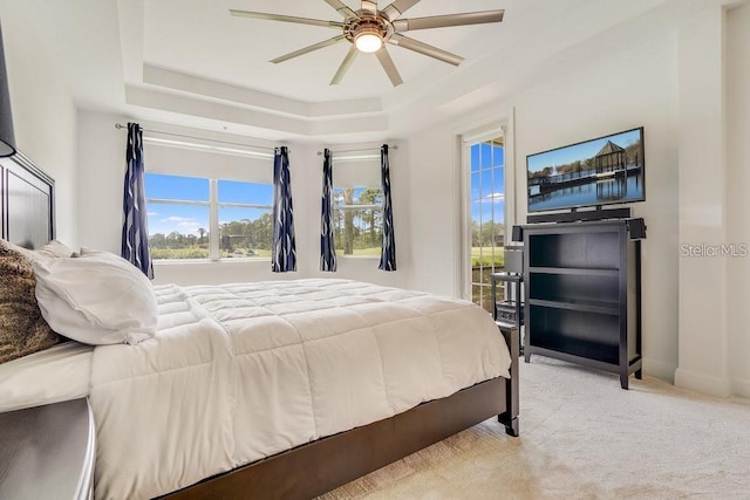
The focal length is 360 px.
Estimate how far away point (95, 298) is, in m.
1.137
